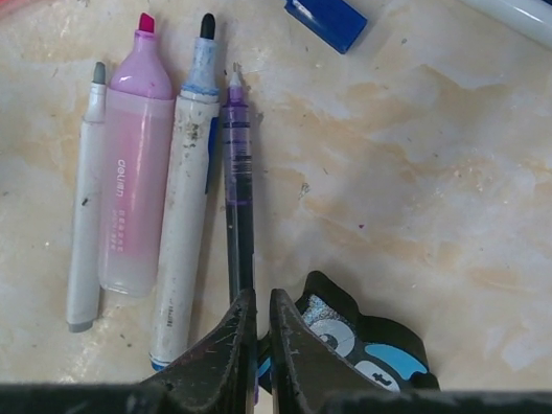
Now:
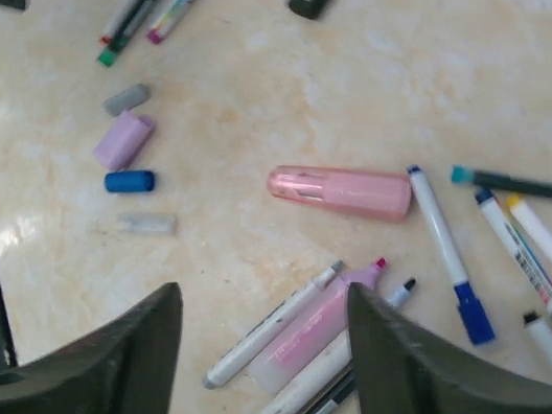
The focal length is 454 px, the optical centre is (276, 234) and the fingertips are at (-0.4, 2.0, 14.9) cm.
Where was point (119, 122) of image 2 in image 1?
out of view
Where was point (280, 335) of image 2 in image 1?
[102, 218]
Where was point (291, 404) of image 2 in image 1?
[177, 293]
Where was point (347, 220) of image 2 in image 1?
out of view
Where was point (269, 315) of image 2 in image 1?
[74, 202]
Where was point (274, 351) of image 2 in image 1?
[106, 244]
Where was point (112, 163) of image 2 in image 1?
out of view
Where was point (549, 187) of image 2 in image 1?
out of view
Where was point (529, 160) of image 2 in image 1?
out of view
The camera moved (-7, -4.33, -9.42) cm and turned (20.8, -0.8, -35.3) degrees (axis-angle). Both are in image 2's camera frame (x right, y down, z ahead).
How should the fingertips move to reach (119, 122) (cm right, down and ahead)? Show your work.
Match in image 1: out of view, so can't triangulate
Depth ≈ 30.6 cm
Right of the camera = (x − centre x) × depth ÷ focal length = (119 − 276) × 30.6 ÷ 454 = -10.6 cm
Down from the camera = (y − centre y) × depth ÷ focal length = (122 − 234) × 30.6 ÷ 454 = -7.5 cm
From the fingertips = (right, down, depth) − fingertips = (-10.6, -7.5, 30.6) − (-0.4, 2.0, 14.9) = (-10.2, -9.5, 15.7) cm
Between the fingers? no
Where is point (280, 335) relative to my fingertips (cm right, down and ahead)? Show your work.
Match in image 1: (102, 218)
Lens distortion: small
Corrected for the turn = (102, 218) rotated by (-20.8, 0.8, 35.3) degrees = (99, 277)
Parallax in x = 99 − 280 = -181 px
Pixels from centre = 99 − 276 = -177 px
Depth = (focal length × move right − pixels from centre × move ahead) ÷ parallax = (454 × (-7) − (-177) × (-9.42)) ÷ (-181) = (-3178 − 1667.34) ÷ (-181) = -4845.34 ÷ (-181) = 26.8 cm
Right of the camera = (x − centre x) × depth ÷ focal length = (280 − 276) × 26.8 ÷ 454 = 0.2 cm
Down from the camera = (y − centre y) × depth ÷ focal length = (335 − 234) × 26.8 ÷ 454 = 6.0 cm
From the fingertips = (right, down, depth) − fingertips = (0.2, 6.0, 26.8) − (-0.4, 2.0, 14.9) = (0.6, 4.0, 11.9) cm
Between the fingers? no
